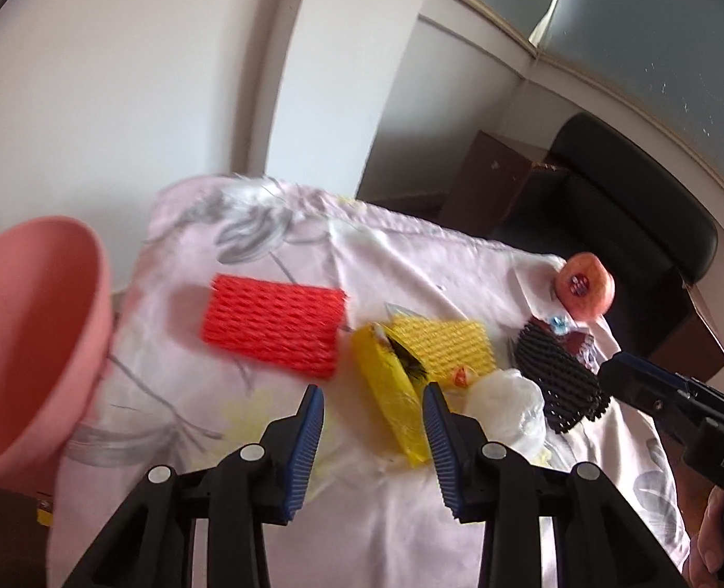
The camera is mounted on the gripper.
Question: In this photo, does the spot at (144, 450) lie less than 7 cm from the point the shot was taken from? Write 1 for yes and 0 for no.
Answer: 0

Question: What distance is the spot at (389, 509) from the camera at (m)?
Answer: Estimated at 0.146 m.

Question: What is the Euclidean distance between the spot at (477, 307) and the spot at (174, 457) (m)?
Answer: That's roughly 0.274 m.

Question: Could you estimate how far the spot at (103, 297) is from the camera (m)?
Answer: 0.145 m from the camera.

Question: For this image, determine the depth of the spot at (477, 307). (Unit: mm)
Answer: Maybe 291 mm.

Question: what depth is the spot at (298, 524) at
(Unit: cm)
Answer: It's roughly 12.9 cm from the lens.

